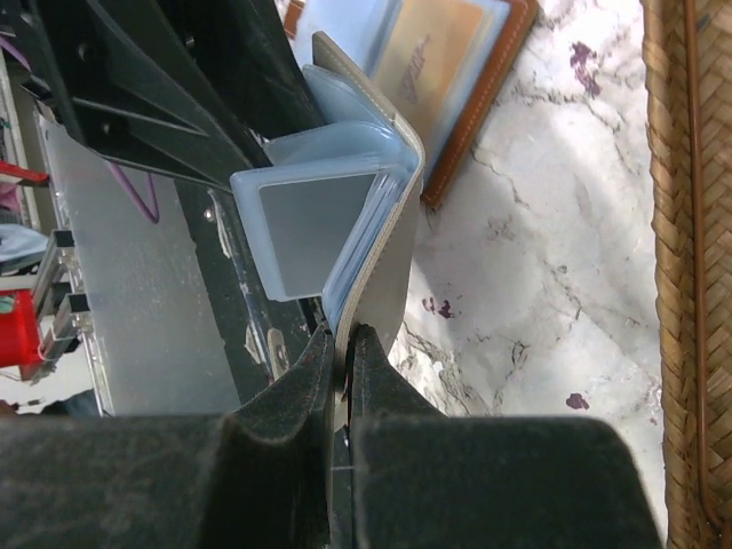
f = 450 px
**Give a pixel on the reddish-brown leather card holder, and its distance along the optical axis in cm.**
(452,80), 21.6 centimeters

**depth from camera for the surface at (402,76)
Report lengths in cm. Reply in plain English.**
Roughly 23.8 centimeters.

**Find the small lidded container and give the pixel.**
I can't tell, because I don't see any small lidded container.

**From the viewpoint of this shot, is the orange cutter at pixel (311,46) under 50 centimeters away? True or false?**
I don't see any orange cutter in this image.

